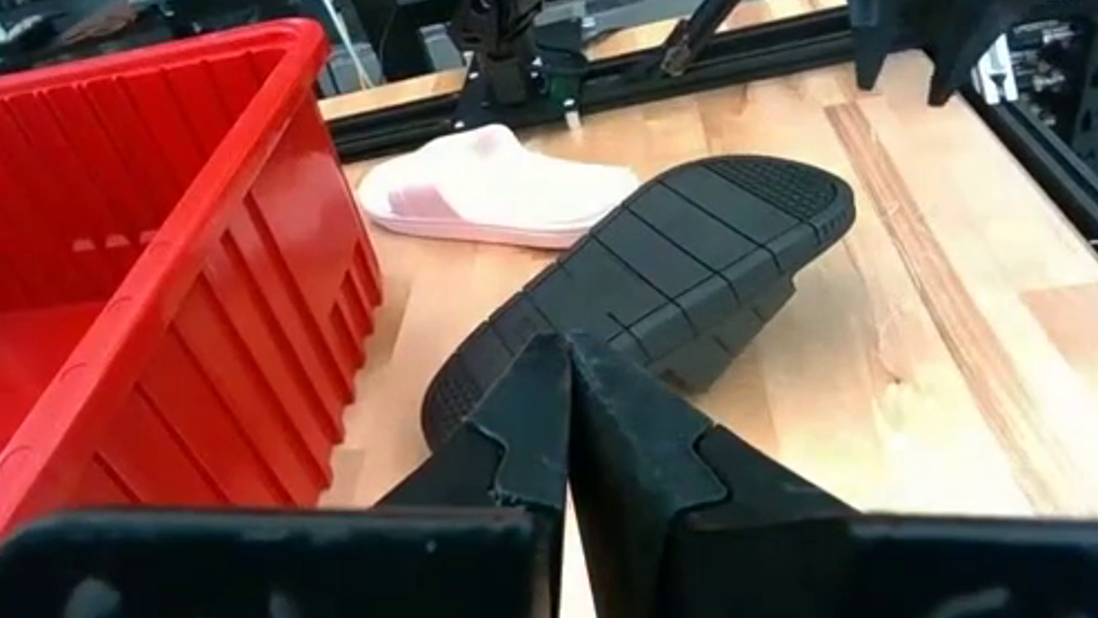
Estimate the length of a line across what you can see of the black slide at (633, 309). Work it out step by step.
Actual span ≈ 11.1 cm
Opposite edges: (576, 242), (701, 389)
Span in pixels = sqrt((701 - 576)^2 + (389 - 242)^2) = 193 px
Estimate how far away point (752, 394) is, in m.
0.392
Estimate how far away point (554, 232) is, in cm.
52.3
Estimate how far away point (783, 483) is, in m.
0.063
